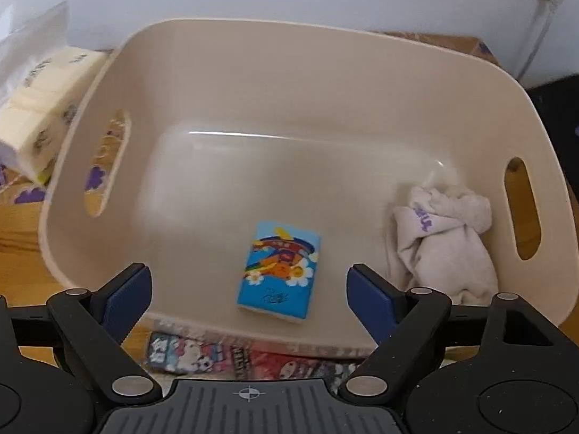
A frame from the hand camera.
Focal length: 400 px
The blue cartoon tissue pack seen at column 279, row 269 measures 5 centimeters across.
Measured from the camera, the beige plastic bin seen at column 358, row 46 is 27 centimeters away.
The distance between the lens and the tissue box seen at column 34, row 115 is 28 centimeters.
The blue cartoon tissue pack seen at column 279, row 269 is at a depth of 27 centimeters.
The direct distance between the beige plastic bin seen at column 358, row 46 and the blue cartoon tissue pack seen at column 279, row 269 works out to 17 centimeters.
